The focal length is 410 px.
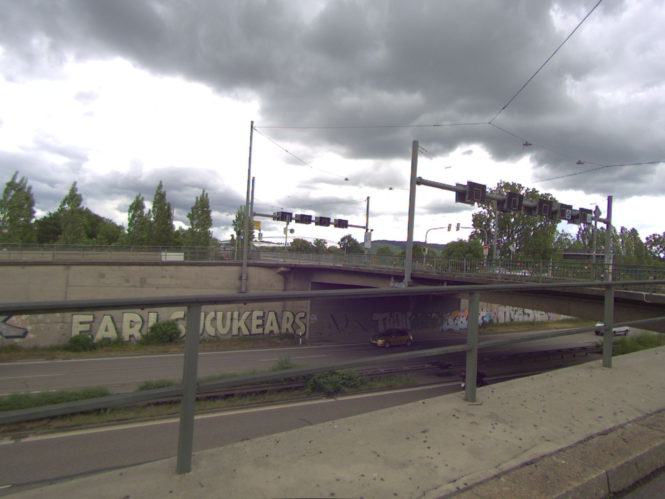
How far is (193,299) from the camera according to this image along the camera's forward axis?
1292 inches

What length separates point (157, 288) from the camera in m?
31.3

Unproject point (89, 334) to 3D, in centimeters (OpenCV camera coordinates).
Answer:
(-1725, 582, 2826)

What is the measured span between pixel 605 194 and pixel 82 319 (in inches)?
1797

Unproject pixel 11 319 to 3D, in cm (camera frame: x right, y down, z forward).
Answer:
(-2141, 449, 2632)

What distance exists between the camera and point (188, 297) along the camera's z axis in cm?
3258

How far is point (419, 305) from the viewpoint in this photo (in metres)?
46.6

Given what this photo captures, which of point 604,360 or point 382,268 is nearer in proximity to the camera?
point 382,268

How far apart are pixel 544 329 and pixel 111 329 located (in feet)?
161

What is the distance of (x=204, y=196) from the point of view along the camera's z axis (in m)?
44.4

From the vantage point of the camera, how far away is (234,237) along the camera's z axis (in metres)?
47.6

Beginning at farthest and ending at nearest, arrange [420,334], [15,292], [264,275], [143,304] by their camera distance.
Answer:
[420,334] → [264,275] → [143,304] → [15,292]

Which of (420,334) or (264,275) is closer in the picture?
(264,275)

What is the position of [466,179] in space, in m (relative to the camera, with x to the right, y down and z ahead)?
(8.90, -4.44, 27.73)

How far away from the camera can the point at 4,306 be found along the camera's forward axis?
21.5 metres

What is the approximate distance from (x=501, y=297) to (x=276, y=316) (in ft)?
67.9

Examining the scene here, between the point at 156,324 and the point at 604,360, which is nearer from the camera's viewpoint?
the point at 156,324

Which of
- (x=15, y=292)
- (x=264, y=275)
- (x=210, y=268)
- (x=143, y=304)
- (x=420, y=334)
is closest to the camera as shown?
(x=15, y=292)

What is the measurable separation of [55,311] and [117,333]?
4317 millimetres

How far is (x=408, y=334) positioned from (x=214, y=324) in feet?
56.8

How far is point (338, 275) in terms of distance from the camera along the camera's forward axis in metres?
34.3

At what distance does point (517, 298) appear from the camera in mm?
21182

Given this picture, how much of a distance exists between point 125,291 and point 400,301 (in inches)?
1082
